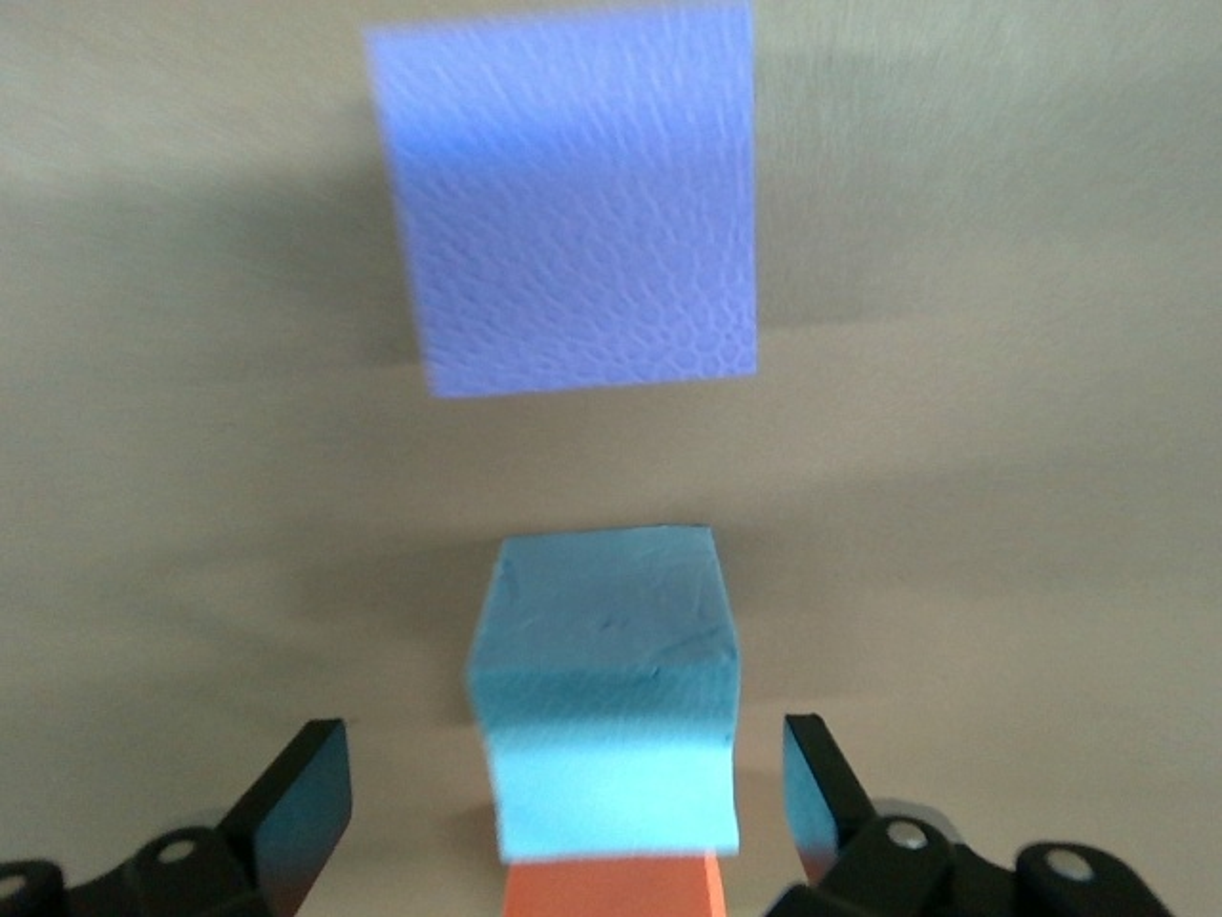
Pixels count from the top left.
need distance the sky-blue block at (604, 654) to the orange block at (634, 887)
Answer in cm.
9.5 cm

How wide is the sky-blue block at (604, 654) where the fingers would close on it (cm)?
5.8 cm

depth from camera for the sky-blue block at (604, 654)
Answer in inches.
6.6 in

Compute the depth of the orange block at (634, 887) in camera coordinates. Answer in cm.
21.5 cm

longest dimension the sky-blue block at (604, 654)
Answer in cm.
8.4 cm

